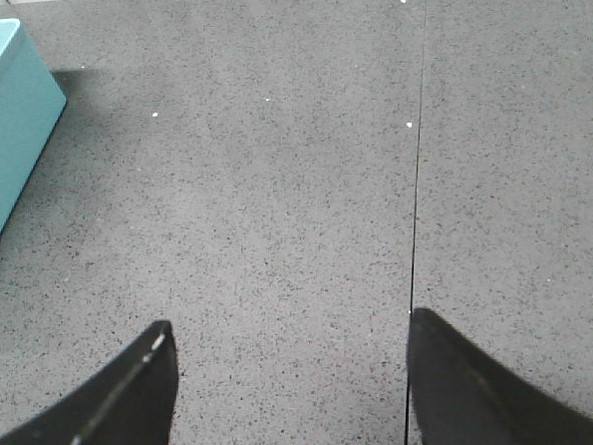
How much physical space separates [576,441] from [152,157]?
0.476 m

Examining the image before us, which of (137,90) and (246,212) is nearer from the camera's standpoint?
(246,212)

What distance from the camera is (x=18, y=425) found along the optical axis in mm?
373

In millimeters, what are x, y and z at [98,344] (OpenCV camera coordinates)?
(-160, 98, 396)

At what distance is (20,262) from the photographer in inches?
17.84

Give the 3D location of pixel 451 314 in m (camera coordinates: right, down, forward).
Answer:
(0.112, 0.067, 0.360)

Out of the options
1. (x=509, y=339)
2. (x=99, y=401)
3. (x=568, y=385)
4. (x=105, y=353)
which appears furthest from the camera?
(x=105, y=353)

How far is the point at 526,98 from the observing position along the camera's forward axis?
1.479 feet

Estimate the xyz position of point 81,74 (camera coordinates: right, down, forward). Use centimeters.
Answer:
(-25.8, -17.7, 58.5)

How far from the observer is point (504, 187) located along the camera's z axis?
40.7cm

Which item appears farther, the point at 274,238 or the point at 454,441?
the point at 274,238

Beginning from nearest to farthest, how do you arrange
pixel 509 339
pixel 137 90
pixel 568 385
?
pixel 568 385 < pixel 509 339 < pixel 137 90

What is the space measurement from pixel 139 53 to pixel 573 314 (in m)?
0.523

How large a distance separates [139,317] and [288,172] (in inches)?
7.16

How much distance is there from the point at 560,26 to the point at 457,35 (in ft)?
0.314

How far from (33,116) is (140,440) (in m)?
0.504

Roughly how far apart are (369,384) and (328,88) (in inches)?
11.62

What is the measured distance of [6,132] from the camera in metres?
0.467

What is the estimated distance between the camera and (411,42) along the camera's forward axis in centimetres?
51.5

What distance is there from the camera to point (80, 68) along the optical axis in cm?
59.2

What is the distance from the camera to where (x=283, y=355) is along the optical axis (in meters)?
0.365

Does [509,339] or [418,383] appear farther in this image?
[509,339]

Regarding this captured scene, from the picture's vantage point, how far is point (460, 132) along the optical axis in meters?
0.444
